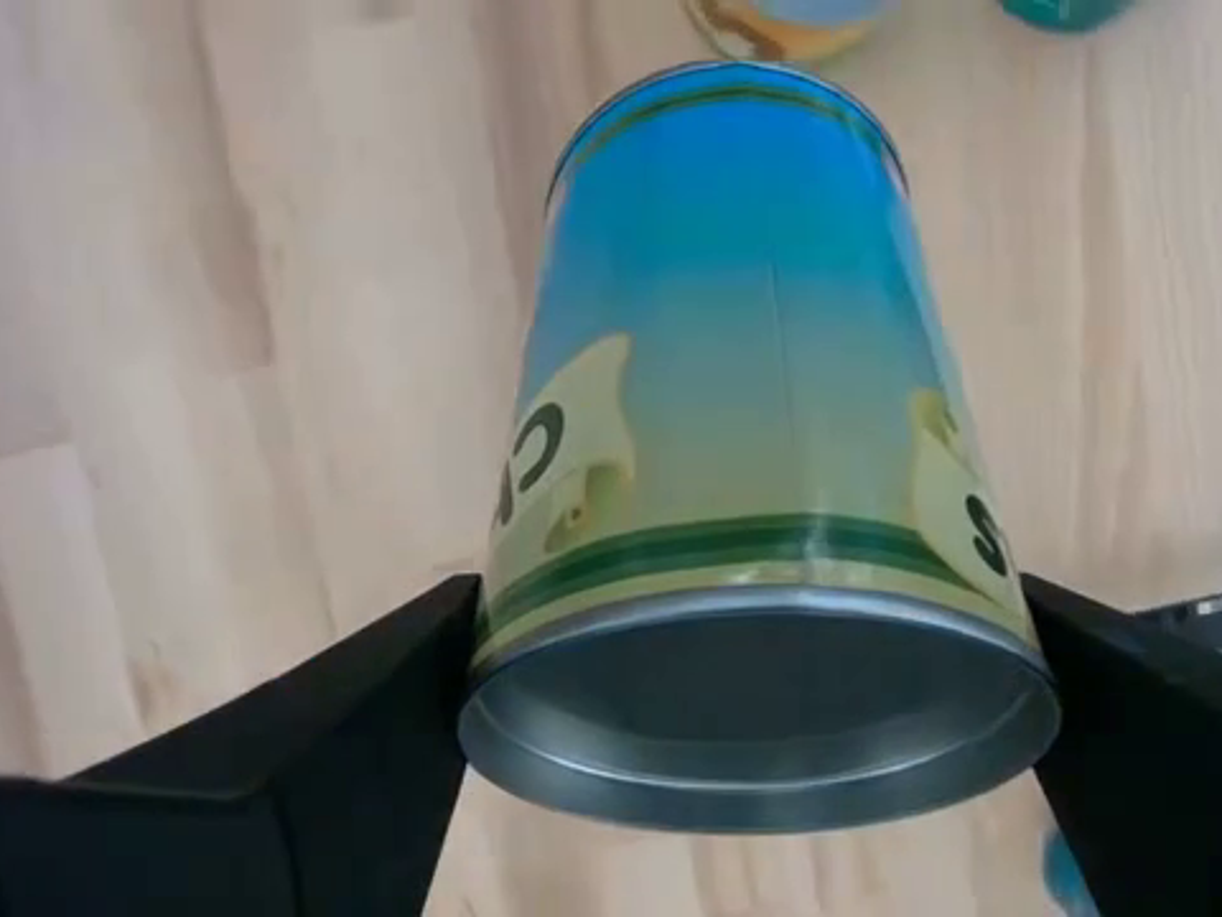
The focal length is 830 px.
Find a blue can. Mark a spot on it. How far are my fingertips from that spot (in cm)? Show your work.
Where the fingertips would meet: at (753, 604), depth ≈ 10.9 cm
Blue can: at (752, 436), depth ≈ 8.4 cm
Ahead = object depth - fingertip depth = 8.4 - 10.9 = -2.5 cm
Right of the fingertips ≈ -0.3 cm
Down from the fingertips ≈ -2.1 cm
Total distance = sqrt(ahead^2 + right^2 + down^2) = sqrt((-2.5)^2 + (-0.3)^2 + (-2.1)^2) = 3.3 cm
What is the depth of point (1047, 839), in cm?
42.4
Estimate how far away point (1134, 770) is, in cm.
7.9
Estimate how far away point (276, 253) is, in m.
0.364
